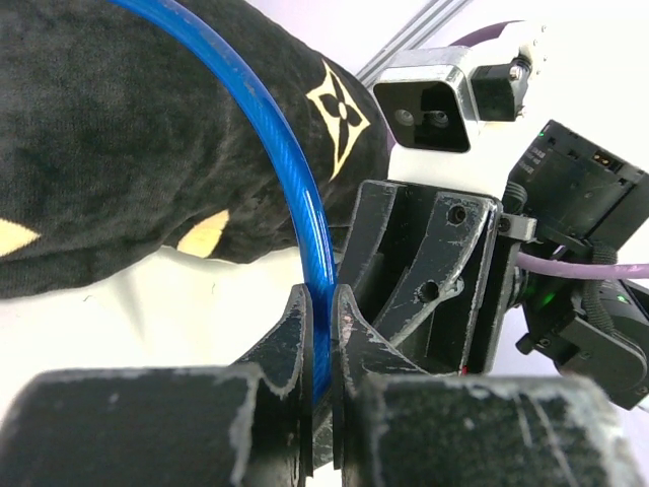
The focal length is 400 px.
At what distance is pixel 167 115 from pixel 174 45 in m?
0.055

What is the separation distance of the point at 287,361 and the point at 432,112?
13.4cm

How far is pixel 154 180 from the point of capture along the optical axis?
1.017 ft

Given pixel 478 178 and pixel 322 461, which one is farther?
pixel 478 178

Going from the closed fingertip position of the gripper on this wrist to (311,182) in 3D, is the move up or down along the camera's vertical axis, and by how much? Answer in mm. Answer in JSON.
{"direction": "up", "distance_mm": 41}

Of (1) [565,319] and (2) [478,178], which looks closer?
(2) [478,178]

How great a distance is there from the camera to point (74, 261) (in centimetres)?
30.2

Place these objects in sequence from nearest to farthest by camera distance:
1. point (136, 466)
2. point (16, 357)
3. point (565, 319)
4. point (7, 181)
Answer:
point (136, 466) → point (565, 319) → point (7, 181) → point (16, 357)

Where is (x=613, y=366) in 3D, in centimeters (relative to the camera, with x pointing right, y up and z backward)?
(15.2, -6.7, -21.0)

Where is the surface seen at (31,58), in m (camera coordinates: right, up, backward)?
(-0.196, 0.121, -0.256)

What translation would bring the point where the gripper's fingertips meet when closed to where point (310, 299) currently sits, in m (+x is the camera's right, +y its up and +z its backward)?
(-0.004, 0.000, 0.015)

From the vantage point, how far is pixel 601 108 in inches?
24.04

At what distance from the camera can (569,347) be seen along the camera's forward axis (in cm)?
21.8

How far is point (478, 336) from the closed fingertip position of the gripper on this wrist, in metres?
0.081

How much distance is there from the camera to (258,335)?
467mm

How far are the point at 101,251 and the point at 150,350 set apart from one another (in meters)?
0.102

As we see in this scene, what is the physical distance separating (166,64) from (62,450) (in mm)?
321

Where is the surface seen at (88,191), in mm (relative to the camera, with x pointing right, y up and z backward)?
(-168, 36, -273)

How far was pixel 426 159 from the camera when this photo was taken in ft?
0.639

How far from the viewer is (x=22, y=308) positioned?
0.978 ft

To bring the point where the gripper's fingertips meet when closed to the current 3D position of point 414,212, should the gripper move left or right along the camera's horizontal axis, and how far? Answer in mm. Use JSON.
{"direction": "right", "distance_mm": 41}

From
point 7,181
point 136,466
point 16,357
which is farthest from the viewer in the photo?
point 16,357

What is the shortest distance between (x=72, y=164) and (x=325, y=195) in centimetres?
27.4

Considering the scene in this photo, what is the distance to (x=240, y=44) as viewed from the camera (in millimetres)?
346

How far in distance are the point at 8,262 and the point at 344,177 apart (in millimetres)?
343

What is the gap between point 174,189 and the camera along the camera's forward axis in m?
0.331

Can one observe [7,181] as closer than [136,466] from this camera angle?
No
